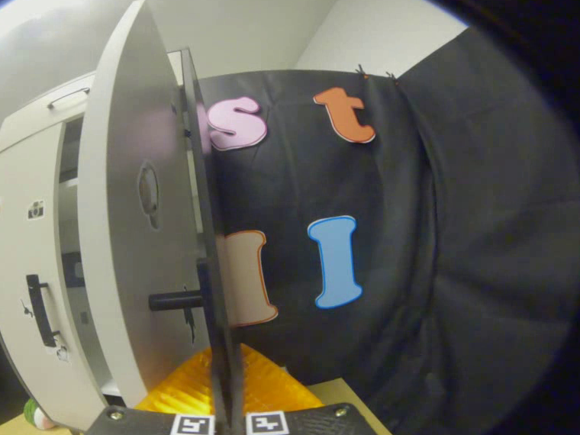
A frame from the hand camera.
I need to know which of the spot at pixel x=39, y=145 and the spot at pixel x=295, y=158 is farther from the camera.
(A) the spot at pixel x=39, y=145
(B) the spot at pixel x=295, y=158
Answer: (B)
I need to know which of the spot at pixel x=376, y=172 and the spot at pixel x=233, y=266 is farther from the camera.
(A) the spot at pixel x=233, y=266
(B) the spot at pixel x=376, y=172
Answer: (B)
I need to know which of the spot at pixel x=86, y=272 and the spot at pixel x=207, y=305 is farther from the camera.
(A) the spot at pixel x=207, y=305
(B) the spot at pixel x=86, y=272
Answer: (A)
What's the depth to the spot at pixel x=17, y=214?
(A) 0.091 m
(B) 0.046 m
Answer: (A)
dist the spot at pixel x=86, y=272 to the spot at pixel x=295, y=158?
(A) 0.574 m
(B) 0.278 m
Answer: (B)
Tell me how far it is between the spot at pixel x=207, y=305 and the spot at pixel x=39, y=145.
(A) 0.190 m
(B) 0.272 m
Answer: (A)
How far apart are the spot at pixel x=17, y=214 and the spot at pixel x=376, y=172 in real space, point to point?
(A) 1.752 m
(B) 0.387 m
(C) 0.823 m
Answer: (B)
